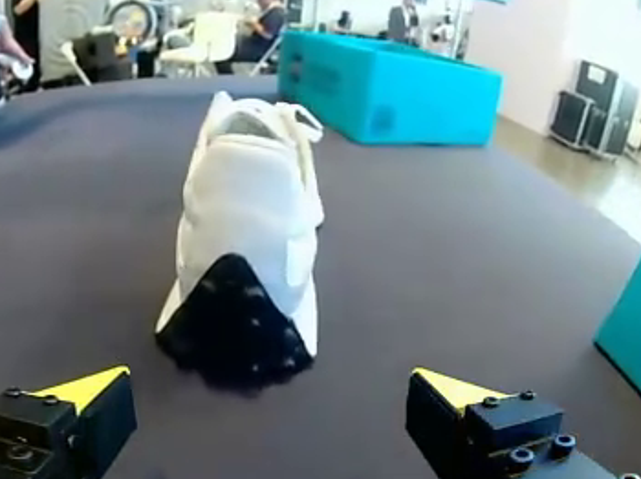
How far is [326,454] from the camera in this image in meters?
0.165

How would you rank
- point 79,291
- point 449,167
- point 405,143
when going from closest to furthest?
1. point 79,291
2. point 449,167
3. point 405,143

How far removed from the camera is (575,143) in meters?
4.528

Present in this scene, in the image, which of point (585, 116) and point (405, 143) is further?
point (585, 116)

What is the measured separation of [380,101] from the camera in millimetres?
524

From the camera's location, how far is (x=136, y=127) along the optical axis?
1.721 feet

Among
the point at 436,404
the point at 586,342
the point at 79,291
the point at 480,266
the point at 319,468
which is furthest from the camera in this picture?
the point at 480,266

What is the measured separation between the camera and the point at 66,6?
2139mm

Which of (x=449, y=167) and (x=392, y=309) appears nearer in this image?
(x=392, y=309)

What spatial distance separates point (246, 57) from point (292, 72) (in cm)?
306.0

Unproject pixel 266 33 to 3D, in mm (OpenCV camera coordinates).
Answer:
(-472, -1979, 3303)

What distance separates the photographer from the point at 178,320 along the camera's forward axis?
7.23 inches

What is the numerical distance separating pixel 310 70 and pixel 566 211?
486 millimetres

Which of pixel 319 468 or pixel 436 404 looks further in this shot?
pixel 319 468

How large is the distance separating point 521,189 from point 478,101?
7.53 inches

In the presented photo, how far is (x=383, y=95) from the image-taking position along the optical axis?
52.1 centimetres

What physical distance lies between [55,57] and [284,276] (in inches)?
130.51

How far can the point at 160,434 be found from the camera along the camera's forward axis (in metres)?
0.157

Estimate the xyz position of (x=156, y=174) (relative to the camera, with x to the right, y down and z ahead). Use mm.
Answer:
(-177, -71, 389)

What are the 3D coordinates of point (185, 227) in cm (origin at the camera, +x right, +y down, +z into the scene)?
(-6.2, -0.6, 17.1)

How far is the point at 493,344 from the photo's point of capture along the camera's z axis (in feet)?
0.797

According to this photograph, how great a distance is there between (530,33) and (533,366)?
600.9 cm

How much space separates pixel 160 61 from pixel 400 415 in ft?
11.339
